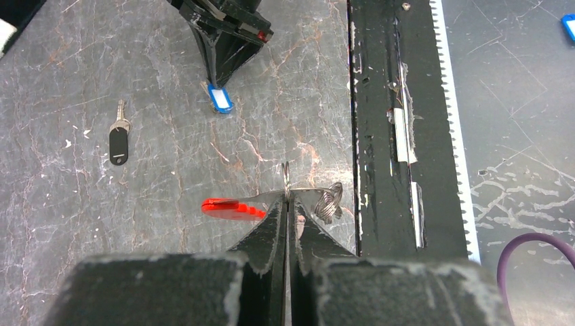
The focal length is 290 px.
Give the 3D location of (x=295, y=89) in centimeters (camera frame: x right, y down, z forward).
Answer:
(0.4, -9.4, 37.4)

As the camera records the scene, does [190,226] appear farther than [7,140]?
No

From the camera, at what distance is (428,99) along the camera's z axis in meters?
0.364

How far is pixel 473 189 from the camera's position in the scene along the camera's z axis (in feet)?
1.083

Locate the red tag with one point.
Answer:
(231, 207)

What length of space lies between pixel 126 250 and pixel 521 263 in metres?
0.424

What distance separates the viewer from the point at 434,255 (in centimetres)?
31.0

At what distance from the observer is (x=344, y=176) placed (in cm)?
34.0

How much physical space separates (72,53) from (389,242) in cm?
47.6

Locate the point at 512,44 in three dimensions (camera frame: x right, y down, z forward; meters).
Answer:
(0.294, -0.159, 0.385)

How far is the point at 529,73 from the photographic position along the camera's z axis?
1.220ft

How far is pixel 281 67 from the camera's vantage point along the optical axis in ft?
1.260

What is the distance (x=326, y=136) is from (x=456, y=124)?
159mm

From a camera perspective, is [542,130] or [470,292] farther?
[542,130]

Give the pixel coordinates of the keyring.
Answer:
[329,201]

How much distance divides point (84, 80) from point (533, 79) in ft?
1.912

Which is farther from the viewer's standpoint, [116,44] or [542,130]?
[116,44]

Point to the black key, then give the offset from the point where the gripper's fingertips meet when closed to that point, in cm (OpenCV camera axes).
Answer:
[119, 144], offset (-20.8, -4.3, 20.4)

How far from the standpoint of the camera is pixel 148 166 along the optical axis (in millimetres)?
348

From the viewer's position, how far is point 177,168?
1.137ft
